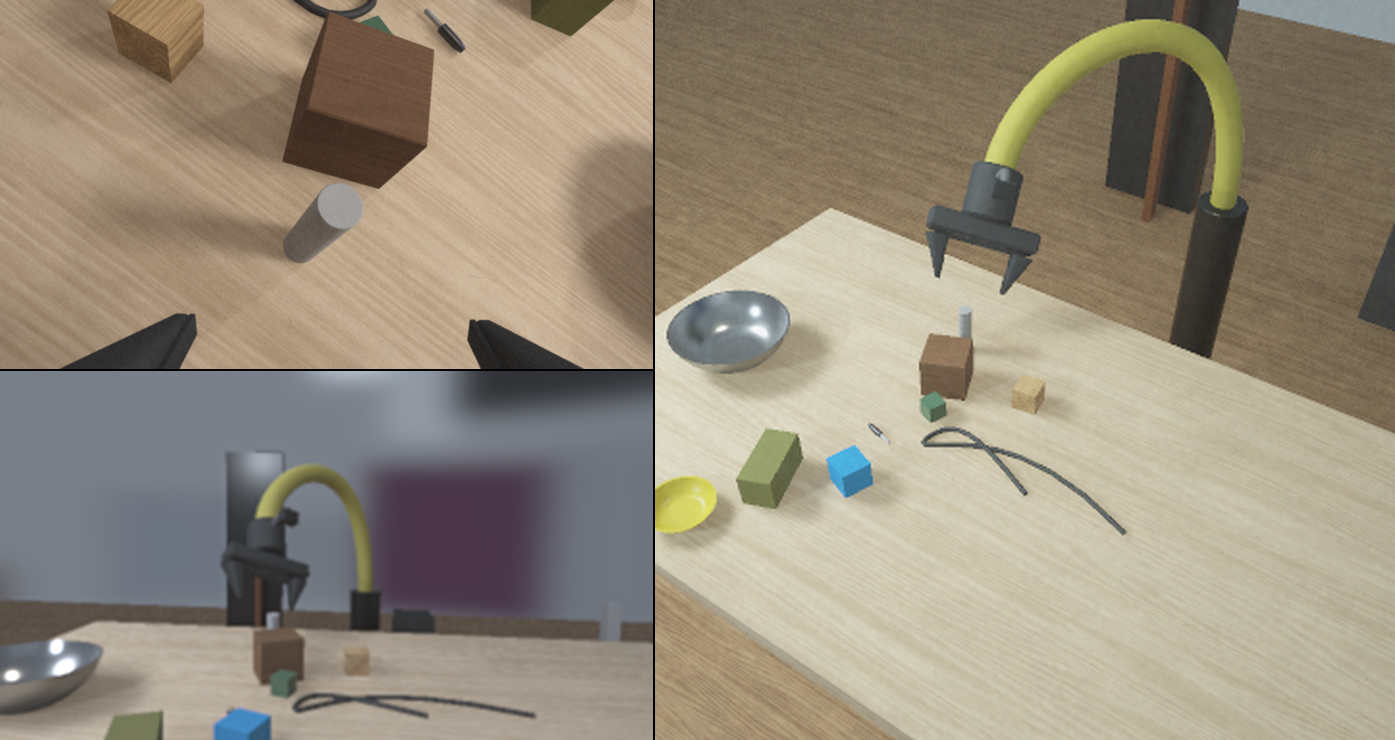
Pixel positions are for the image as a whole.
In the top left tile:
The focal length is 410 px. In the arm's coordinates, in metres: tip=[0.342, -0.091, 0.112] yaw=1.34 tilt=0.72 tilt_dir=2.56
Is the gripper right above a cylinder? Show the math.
Cylinder: at (323, 222)
Going straight down, the gripper lands at: (285, 333)
Offset right in the picture ≈ 0.000 m
Offset up in the picture ≈ 0.037 m
Picture right, in the arm's axes = (cos(yaw), sin(yaw)) = (cos(1.34), sin(1.34)) = (0.229, 0.973)
Picture up, in the arm's axes = (-sin(yaw), cos(yaw)) = (-0.973, 0.229)
Move = offset right * picture right + offset up * picture up = 0.000 * (0.229, 0.973) + 0.037 * (-0.973, 0.229) = (-0.036, 0.008) m
New position = tip + move = (0.342, -0.091) + (-0.036, 0.008) = (0.306, -0.083) m
Length of the move = sqrt((-0.036)^2 + 0.008^2) = 0.037 m
Lined up (within 0.02 m)? 0.037 >= 0.02, so no
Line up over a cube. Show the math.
Cube: at (361, 104)
Going straight down, the gripper lands at: (285, 333)
Offset right in the picture ≈ 0.019 m
Offset up in the picture ≈ 0.098 m
Picture right, in the arm's axes = (cos(yaw), sin(yaw)) = (cos(1.34), sin(1.34)) = (0.229, 0.973)
Picture up, in the arm's axes = (-sin(yaw), cos(yaw)) = (-0.973, 0.229)
Move = offset right * picture right + offset up * picture up = 0.019 * (0.229, 0.973) + 0.098 * (-0.973, 0.229) = (-0.091, 0.041) m
New position = tip + move = (0.342, -0.091) + (-0.091, 0.041) = (0.251, -0.050) m
Length of the move = sqrt((-0.091)^2 + 0.041^2) = 0.100 m
Lined up already (within 0.02 m)? 0.100 >= 0.02, so no
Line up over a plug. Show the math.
Plug: at (447, 32)
Going straight down, the gripper lands at: (285, 333)
Offset right in the picture ≈ 0.107 m
Offset up in the picture ≈ 0.210 m
Picture right, in the arm's axes = (cos(yaw), sin(yaw)) = (cos(1.34), sin(1.34)) = (0.229, 0.973)
Picture up, in the arm's axes = (-sin(yaw), cos(yaw)) = (-0.973, 0.229)
Move = offset right * picture right + offset up * picture up = 0.107 * (0.229, 0.973) + 0.210 * (-0.973, 0.229) = (-0.180, 0.152) m
New position = tip + move = (0.342, -0.091) + (-0.180, 0.152) = (0.162, 0.061) m
Length of the move = sqrt((-0.180)^2 + 0.152^2) = 0.236 m
Lined up already (within 0.02 m)? 0.236 >= 0.02, so no
